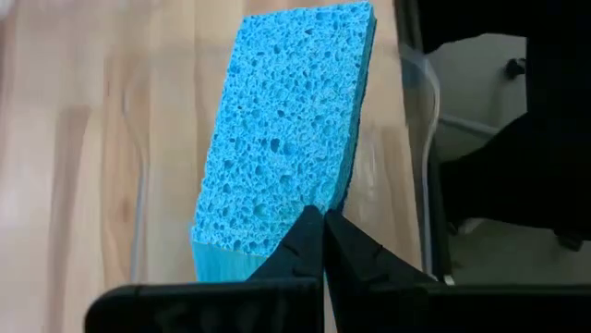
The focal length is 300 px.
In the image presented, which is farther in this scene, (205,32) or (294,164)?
(205,32)

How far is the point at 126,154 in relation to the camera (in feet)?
0.881

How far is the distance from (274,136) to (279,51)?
4.1cm

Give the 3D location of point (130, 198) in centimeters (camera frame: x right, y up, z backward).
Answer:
(-14.9, -2.6, -26.4)

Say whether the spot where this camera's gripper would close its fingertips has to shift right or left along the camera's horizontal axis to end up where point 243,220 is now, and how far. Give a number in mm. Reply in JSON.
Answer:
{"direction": "left", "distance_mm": 33}

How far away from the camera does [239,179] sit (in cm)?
12.8

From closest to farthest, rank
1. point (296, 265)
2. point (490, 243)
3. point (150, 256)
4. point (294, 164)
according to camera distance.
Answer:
point (296, 265) < point (294, 164) < point (150, 256) < point (490, 243)

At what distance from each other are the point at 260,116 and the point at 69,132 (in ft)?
0.776

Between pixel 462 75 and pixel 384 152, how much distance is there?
97.6 cm

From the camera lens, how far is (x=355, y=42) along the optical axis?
124 millimetres

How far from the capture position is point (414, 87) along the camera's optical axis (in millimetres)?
284

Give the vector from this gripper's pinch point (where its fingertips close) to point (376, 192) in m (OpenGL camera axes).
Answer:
(0.059, -0.002, -0.156)

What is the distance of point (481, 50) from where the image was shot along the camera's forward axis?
41.98 inches

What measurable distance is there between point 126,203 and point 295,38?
21.8cm

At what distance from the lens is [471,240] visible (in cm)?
96.9

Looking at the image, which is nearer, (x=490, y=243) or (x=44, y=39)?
(x=44, y=39)

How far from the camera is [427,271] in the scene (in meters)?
0.255

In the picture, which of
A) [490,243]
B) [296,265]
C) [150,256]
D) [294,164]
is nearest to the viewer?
[296,265]

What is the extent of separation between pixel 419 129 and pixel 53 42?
0.353 metres

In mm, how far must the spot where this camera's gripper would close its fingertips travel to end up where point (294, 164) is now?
27

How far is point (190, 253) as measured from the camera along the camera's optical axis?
0.259 m

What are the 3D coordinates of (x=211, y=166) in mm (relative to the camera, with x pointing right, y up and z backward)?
(-39, 1, -136)

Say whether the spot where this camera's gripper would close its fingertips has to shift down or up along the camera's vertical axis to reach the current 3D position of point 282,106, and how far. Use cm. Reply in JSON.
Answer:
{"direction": "up", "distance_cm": 4.6}

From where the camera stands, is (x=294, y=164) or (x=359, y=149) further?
(x=359, y=149)

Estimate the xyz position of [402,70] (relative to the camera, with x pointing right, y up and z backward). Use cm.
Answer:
(10.0, 9.4, -28.6)

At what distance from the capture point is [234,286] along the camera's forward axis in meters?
0.036
